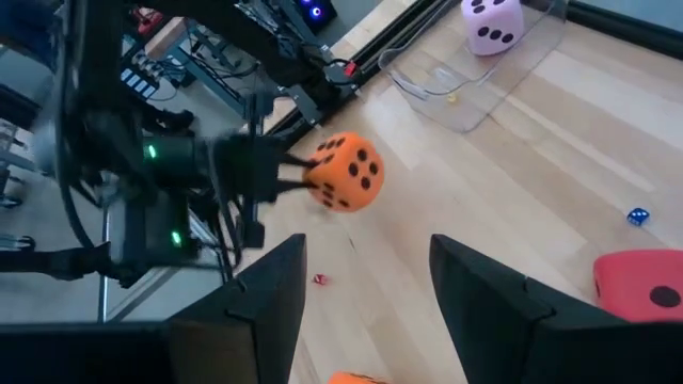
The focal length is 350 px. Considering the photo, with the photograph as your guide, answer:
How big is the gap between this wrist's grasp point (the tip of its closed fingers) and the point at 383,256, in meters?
0.413

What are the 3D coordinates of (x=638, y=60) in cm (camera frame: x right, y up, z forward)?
(39.2, 17.0, 45.0)

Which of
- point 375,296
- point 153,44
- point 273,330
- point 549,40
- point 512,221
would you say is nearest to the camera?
point 273,330

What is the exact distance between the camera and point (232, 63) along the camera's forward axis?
108.33 inches

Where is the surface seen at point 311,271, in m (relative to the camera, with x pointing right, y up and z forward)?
(-0.046, -0.132, 0.565)

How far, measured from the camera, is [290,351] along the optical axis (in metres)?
0.087

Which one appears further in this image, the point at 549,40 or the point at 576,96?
the point at 549,40

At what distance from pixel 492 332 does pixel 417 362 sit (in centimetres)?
39.8

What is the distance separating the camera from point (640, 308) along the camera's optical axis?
0.920 feet

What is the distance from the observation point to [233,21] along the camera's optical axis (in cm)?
50.5

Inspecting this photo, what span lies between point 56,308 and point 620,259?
343.5 cm

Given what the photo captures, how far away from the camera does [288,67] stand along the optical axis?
2.001 ft

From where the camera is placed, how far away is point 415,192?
1.747 feet

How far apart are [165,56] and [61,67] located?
1.652m

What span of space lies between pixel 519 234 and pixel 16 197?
554.0 cm

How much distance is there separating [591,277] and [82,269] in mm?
891

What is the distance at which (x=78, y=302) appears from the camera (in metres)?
2.485

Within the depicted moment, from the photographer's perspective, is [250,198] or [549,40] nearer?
[250,198]

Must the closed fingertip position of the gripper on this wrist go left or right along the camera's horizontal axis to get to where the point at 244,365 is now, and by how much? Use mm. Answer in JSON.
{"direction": "left", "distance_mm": 26}

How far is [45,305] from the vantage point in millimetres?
2715

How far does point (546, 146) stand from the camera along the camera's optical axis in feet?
1.511

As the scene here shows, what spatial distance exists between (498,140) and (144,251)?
465 mm

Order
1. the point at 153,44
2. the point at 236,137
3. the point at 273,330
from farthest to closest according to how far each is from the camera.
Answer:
the point at 153,44, the point at 236,137, the point at 273,330

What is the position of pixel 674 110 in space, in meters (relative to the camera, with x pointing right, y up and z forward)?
(0.393, 0.094, 0.403)

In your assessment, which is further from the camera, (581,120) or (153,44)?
(153,44)

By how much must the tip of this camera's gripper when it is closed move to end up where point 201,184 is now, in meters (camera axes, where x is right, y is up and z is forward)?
(-0.146, 0.025, 0.228)

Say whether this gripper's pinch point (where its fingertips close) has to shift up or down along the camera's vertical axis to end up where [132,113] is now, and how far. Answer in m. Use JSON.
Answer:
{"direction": "up", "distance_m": 0.083}
